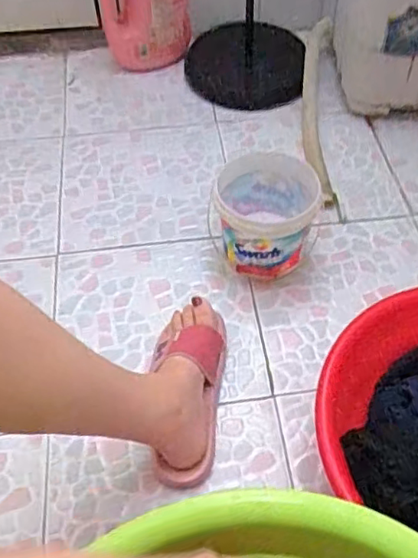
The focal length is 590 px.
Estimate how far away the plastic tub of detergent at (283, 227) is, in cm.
91.8
